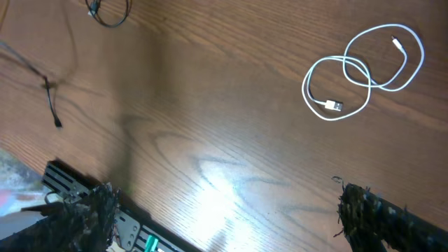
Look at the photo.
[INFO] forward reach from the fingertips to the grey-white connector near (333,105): 297 millimeters.
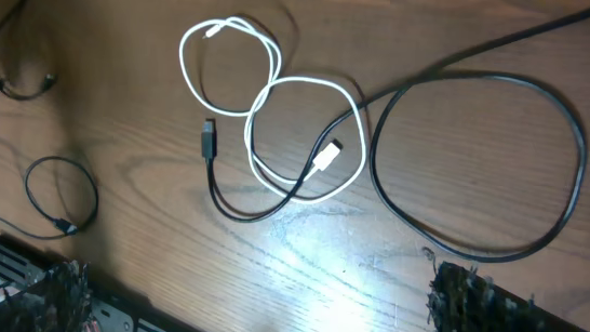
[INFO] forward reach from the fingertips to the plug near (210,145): 283 millimeters.
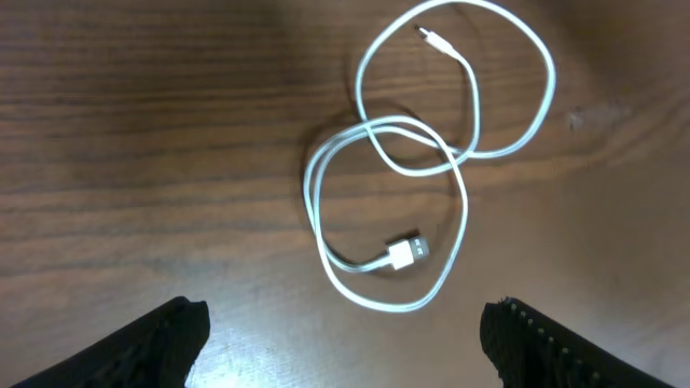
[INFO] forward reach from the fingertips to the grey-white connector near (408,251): 111 millimeters.
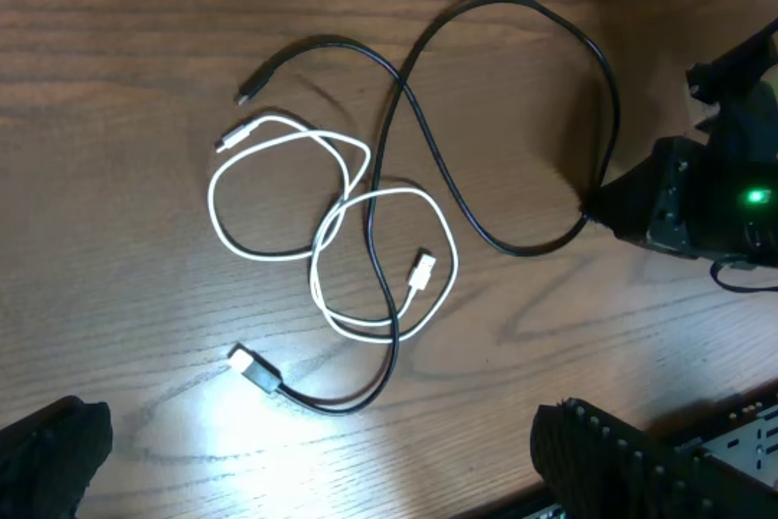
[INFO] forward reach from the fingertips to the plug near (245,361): 191 millimeters.
